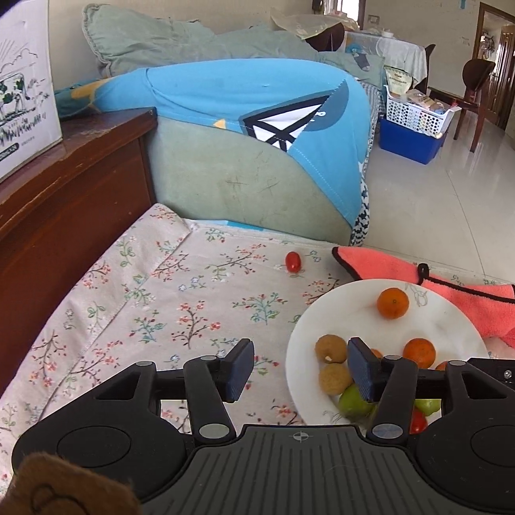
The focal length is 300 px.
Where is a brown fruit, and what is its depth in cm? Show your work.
Position in the image: (331, 349)
Endpoints: (330, 334), (330, 362)
Size in pixels = 362 - 334 = 28 px
Physical size ≈ 2.5 cm
Depth = focal length * physical size / size in pixels = 300 * 2.5 / 28 = 26.8 cm
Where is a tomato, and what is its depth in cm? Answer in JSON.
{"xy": [293, 260], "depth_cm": 37.2}
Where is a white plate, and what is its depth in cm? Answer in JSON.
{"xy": [346, 311], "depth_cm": 30.2}
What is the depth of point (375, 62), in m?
1.41
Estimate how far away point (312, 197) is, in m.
0.38
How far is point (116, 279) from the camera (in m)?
0.30
